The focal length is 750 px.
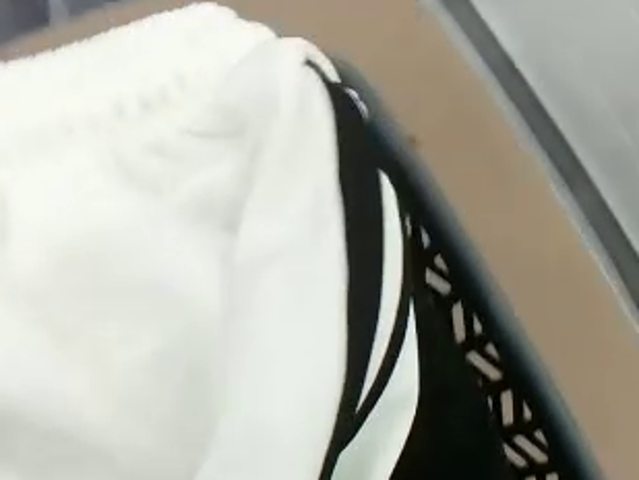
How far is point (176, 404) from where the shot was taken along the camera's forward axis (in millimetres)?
132

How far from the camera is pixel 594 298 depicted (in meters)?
0.42

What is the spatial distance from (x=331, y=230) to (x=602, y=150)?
1583mm

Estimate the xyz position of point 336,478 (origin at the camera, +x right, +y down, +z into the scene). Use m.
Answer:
(0.003, 0.043, 0.131)

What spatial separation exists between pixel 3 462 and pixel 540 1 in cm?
162.2

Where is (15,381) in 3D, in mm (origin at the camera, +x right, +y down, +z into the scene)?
(-55, 25, 126)

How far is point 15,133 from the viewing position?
0.15 m

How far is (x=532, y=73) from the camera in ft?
5.39

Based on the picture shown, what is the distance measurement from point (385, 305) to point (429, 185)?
0.411 feet

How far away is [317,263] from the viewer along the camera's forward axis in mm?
126

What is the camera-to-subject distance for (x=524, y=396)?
24.3 cm

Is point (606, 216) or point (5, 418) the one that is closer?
point (5, 418)

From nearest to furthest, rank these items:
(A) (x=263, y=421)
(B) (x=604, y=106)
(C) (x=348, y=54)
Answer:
(A) (x=263, y=421), (C) (x=348, y=54), (B) (x=604, y=106)

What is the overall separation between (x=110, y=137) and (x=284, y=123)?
0.04 meters

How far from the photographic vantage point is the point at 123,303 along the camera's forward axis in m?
0.14

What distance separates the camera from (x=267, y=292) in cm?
12.4

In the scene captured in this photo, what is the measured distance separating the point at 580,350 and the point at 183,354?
327 mm

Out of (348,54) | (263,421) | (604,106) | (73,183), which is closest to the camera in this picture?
(263,421)

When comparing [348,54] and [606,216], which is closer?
[348,54]

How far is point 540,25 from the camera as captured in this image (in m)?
1.57

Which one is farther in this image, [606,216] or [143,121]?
[606,216]

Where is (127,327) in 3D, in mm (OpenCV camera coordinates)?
(-35, 16, 134)

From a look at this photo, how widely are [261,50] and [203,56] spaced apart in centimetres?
1.5
